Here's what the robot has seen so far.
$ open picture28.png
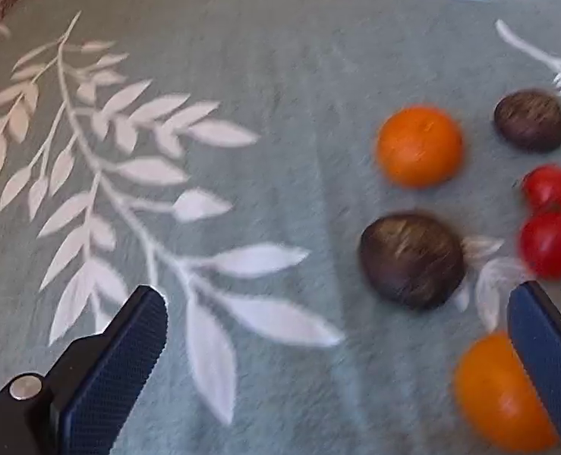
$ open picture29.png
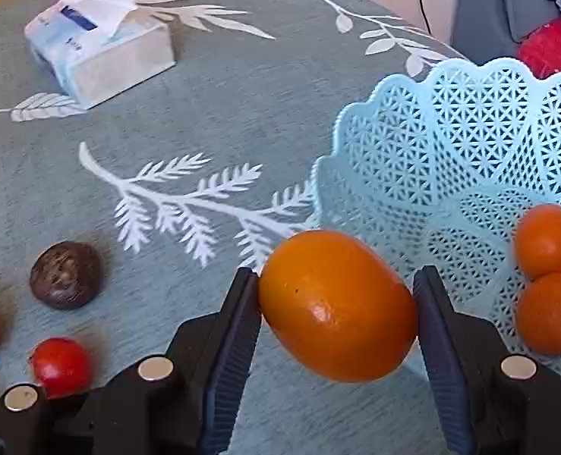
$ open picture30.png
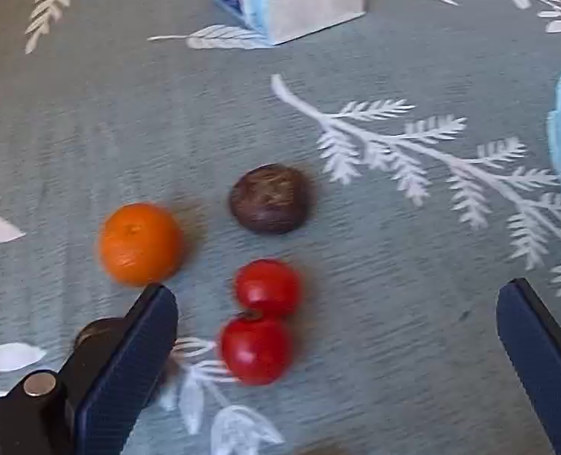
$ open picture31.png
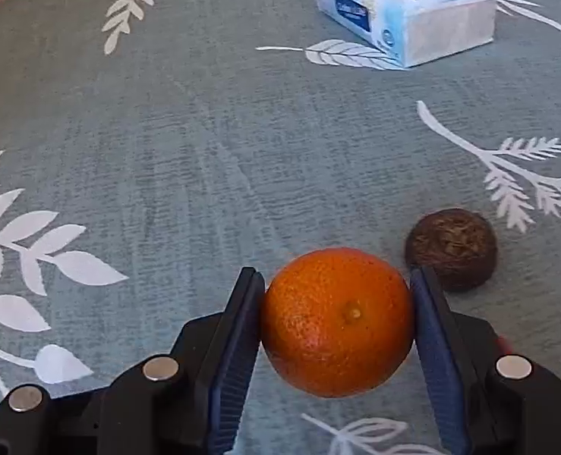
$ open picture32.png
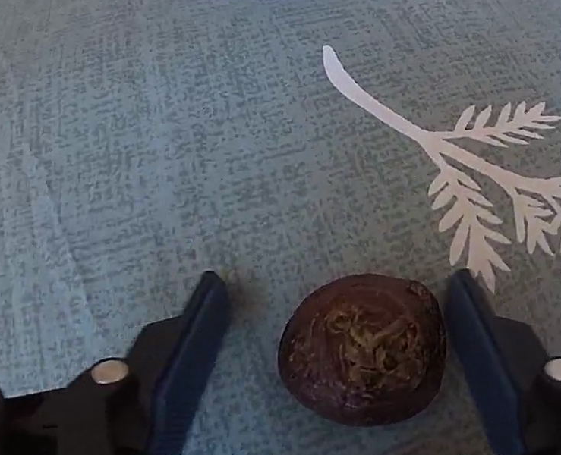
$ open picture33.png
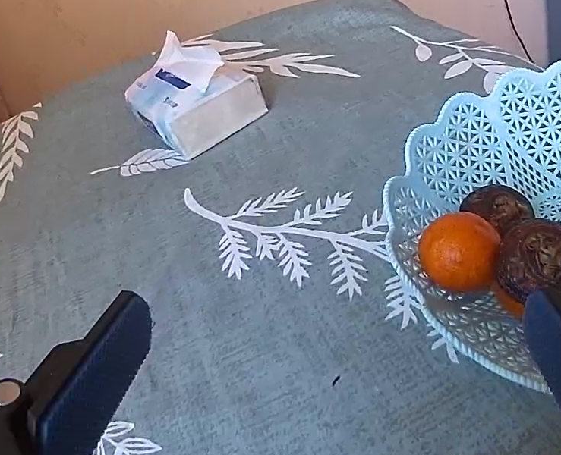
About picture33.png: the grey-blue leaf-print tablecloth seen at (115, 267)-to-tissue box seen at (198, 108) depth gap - 2.3 inches.
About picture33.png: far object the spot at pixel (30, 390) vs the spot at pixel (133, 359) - The spot at pixel (133, 359).
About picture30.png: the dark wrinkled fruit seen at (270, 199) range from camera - 8.8 inches.
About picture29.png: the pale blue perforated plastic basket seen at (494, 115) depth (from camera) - 10.5 inches.
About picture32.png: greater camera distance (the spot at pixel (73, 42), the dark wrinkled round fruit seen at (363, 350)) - The spot at pixel (73, 42).
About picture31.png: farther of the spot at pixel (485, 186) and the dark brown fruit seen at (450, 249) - The spot at pixel (485, 186).
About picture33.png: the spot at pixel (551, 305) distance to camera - 3.7 inches.
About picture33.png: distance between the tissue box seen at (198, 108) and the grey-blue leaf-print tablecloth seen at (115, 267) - 6.0 inches.
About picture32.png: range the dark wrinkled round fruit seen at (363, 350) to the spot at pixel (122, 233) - 3.3 inches.
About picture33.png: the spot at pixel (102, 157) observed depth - 17.7 inches.
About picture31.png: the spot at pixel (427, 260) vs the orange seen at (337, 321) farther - The spot at pixel (427, 260).
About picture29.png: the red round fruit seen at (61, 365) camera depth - 7.4 inches.
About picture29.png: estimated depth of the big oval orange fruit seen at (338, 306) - 4.3 inches.
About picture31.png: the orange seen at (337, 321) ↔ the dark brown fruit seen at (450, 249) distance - 3.7 inches.
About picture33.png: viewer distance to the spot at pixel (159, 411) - 9.1 inches.
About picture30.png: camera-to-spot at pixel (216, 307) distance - 8.3 inches.
